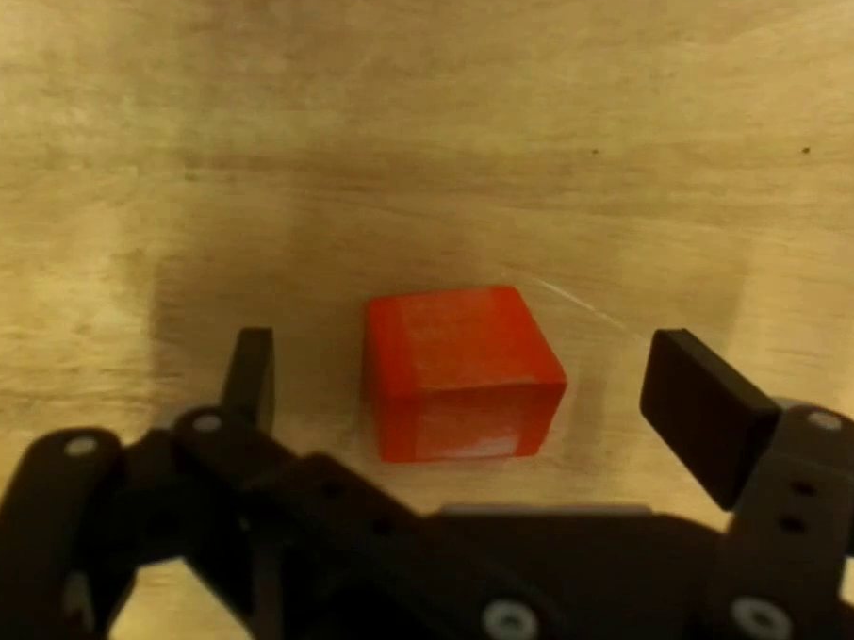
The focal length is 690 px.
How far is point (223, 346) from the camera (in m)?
0.183
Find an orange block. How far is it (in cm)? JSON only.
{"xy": [463, 374], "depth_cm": 15.0}
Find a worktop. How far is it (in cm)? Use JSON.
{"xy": [15, 206], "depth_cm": 17.2}
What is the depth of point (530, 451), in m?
0.164
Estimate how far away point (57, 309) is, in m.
0.178
